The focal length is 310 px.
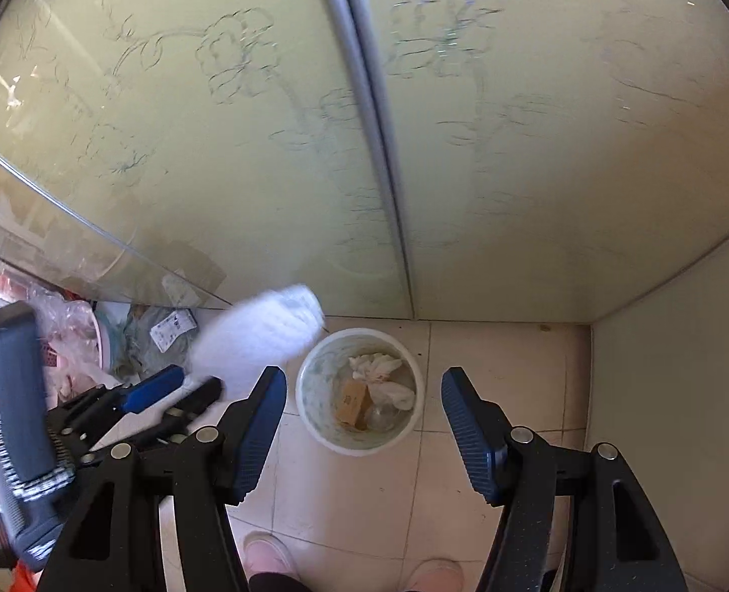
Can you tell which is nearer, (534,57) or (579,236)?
(534,57)

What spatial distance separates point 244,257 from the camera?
30.6 centimetres

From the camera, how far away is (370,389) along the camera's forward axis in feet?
1.466

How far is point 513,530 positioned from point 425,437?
0.527 m

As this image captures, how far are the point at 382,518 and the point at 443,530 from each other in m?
0.124

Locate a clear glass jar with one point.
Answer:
(382,418)

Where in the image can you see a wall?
(672, 377)

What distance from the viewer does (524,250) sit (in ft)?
0.738

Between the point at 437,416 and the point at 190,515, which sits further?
the point at 437,416

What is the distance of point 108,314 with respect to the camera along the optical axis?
2.264 feet

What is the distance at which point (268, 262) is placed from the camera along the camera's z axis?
31.5 cm

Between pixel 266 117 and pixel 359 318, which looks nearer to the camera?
pixel 266 117

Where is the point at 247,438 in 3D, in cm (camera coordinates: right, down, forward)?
(-3.2, 3.9, 7.5)

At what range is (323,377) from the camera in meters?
0.452

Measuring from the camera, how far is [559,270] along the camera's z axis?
0.253 m

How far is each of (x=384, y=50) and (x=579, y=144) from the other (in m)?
0.099

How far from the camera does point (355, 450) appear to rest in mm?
384

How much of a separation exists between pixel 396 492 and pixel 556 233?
523mm

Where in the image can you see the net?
[257,339]

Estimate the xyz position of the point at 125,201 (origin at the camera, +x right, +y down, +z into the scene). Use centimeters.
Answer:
(-19.6, -7.8, 19.0)
